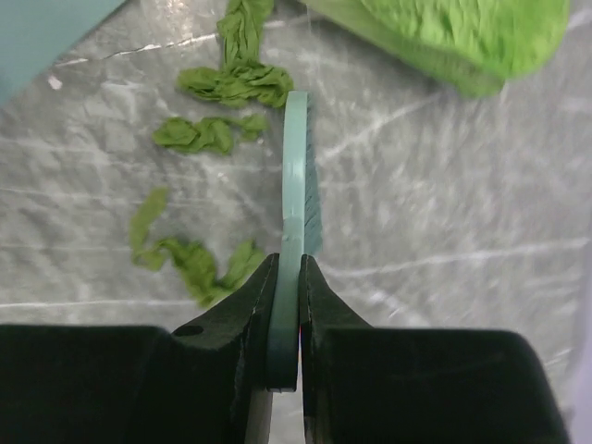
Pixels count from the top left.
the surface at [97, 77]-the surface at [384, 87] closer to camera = The surface at [97, 77]
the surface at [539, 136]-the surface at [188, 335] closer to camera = The surface at [188, 335]
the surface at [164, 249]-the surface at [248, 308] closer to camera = The surface at [248, 308]
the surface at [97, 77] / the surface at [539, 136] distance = 365 mm
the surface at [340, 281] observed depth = 312 mm
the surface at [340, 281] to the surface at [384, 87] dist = 160 mm
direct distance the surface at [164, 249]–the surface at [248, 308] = 183 mm
